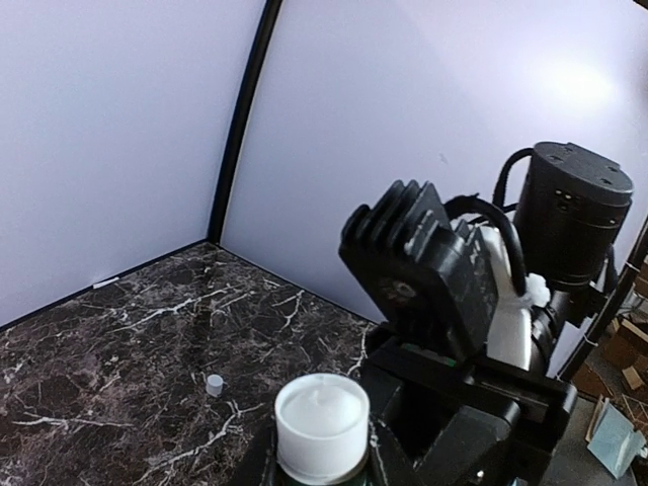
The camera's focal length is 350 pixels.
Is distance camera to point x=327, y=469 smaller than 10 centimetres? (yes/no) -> Yes.
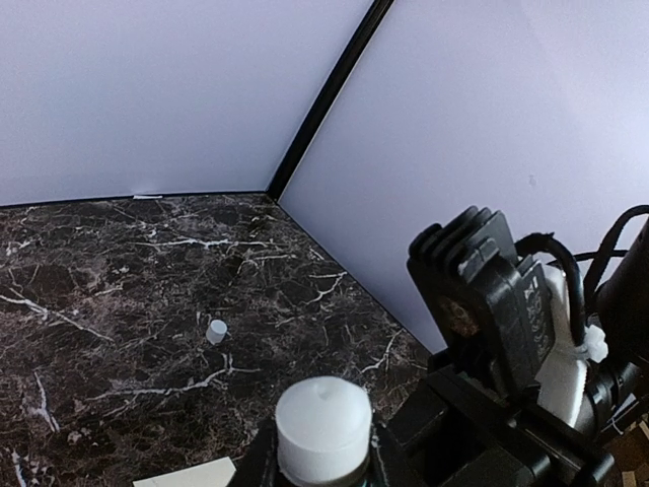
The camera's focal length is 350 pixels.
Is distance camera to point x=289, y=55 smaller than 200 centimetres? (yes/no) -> Yes.
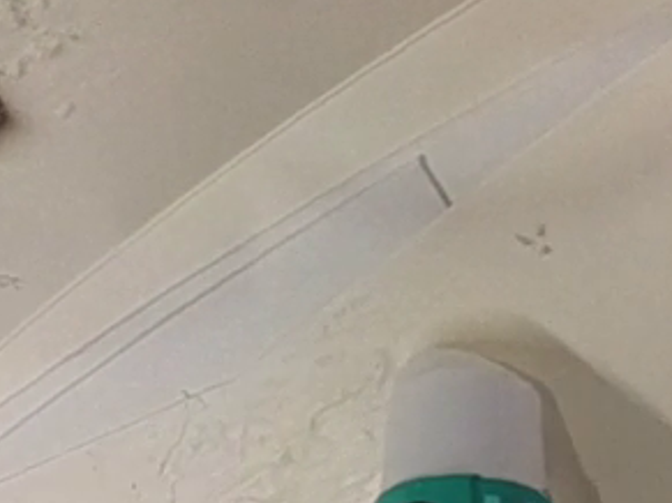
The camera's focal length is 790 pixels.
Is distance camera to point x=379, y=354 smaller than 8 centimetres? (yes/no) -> No.
